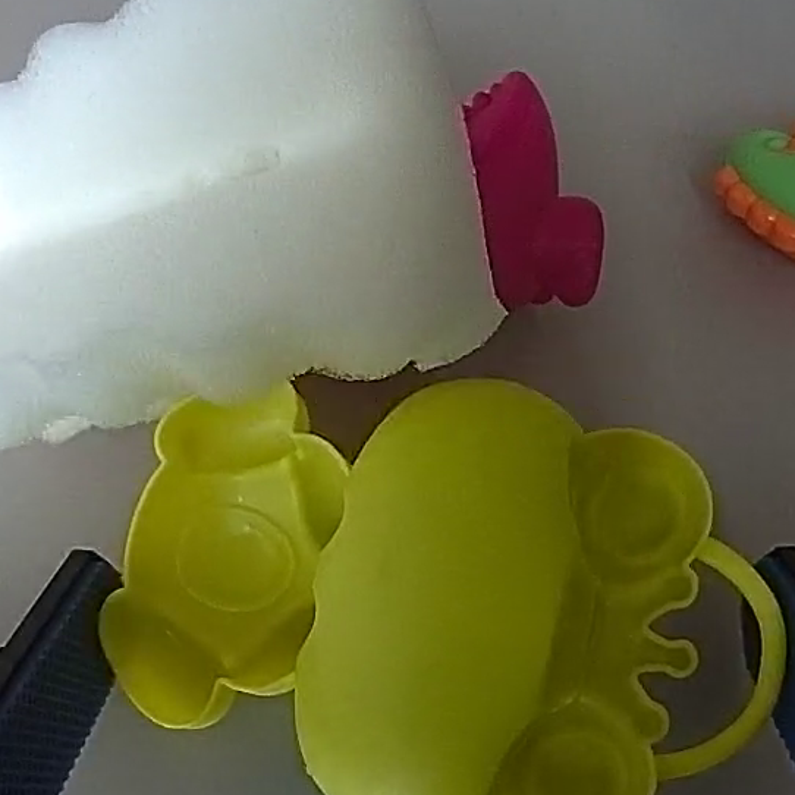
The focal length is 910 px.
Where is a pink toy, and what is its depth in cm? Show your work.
Pixel: (539, 201)
Edges: (517, 72), (556, 302)
Size in the image = √((556 - 517)² + (302 - 72)²) = 233 px
True size ≈ 3.7 cm
Distance from the camera = focal length · true size / size in the image = 910 · 3.7 / 233 = 14.5 cm
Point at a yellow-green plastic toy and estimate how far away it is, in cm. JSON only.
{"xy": [451, 634], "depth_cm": 8.9}
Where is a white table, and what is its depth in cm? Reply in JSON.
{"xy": [583, 3], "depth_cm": 21.8}
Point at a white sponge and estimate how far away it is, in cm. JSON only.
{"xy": [172, 194], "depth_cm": 9.3}
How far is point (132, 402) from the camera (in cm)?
10.7
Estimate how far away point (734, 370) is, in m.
0.151
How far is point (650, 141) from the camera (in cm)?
18.6
